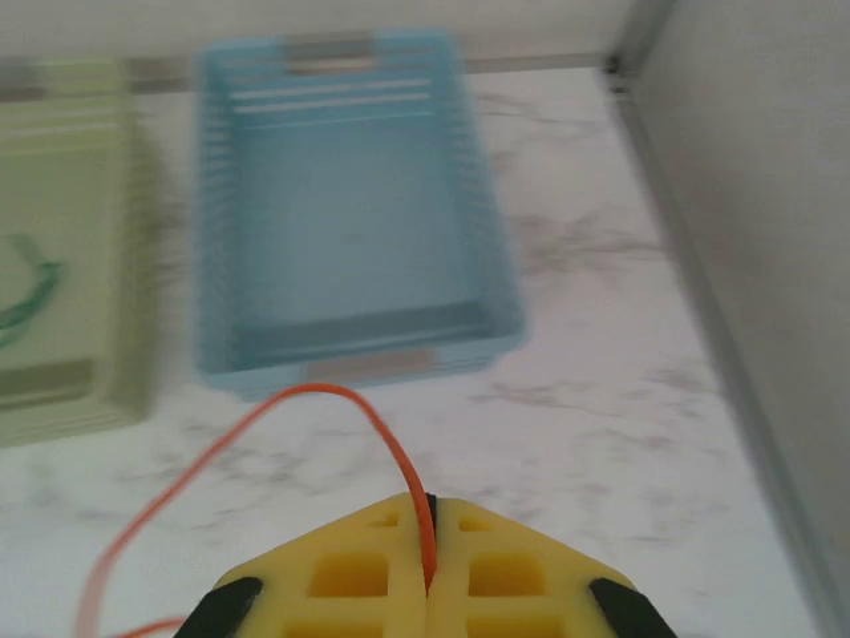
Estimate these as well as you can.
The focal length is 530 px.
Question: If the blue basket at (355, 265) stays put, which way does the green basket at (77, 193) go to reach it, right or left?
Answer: right

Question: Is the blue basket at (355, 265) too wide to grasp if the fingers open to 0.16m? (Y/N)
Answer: Y

